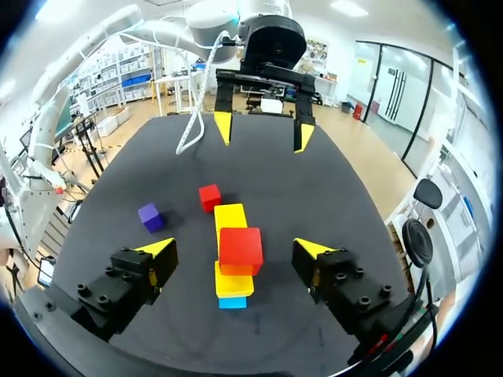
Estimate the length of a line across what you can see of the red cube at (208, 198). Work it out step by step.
Real size ≈ 3.1 cm
Edges: (201, 201), (220, 195)
Size in the image = √((220 − 201)² + (201 − 195)²) = 20 px
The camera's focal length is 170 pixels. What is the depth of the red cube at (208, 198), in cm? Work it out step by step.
Distance = focal length × real size / size in the image = 170 × 3.1 / 20 = 26.4 cm
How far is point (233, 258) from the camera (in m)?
0.10
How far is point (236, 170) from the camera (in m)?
0.35
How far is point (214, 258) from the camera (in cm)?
21.4
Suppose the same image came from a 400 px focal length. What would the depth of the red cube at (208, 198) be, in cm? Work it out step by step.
Distance = focal length × real size / size in the image = 400 × 3.1 / 20 = 62.0 cm
